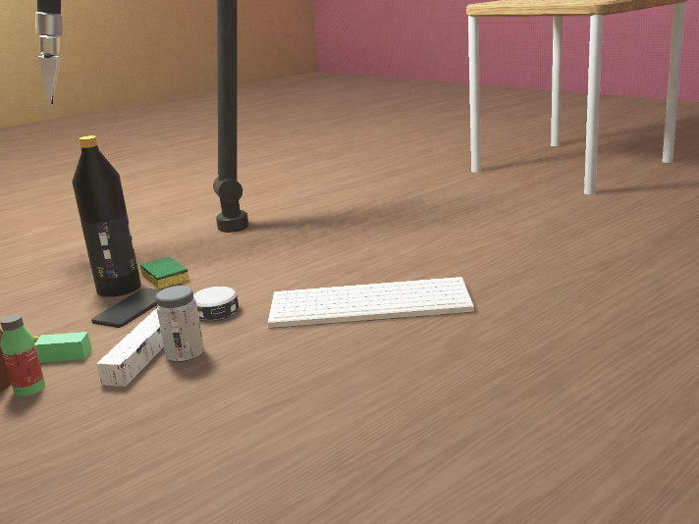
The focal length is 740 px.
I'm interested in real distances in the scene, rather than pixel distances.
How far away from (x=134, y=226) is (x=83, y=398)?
85.6 centimetres

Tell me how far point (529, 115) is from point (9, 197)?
1860 mm

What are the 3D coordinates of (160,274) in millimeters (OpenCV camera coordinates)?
(-381, 25, 1500)

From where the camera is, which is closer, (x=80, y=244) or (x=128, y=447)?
(x=128, y=447)

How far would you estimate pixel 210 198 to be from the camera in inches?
82.37

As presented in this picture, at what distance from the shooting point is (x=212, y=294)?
1.359m

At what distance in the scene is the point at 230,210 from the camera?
1.792m

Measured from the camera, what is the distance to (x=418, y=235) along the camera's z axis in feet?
5.473

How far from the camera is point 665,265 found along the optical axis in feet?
4.607

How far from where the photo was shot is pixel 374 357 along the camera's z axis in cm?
116.2

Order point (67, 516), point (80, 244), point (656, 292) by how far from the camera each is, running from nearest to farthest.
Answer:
point (67, 516), point (656, 292), point (80, 244)

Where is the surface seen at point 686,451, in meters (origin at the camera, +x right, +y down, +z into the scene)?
(0.406, 0.229, 0.884)

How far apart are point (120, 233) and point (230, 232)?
15.10 inches

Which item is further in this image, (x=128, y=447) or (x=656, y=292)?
(x=656, y=292)

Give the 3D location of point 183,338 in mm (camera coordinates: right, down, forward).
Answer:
(-264, 121, 1179)

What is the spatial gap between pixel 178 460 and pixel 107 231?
24.53 inches

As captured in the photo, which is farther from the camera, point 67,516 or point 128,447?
point 128,447

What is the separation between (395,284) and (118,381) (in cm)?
52.1

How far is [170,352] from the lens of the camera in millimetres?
1191

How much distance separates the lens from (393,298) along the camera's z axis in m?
1.323

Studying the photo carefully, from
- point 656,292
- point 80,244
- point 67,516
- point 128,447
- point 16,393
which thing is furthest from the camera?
point 80,244

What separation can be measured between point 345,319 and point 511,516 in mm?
542

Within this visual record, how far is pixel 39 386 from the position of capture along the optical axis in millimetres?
1150
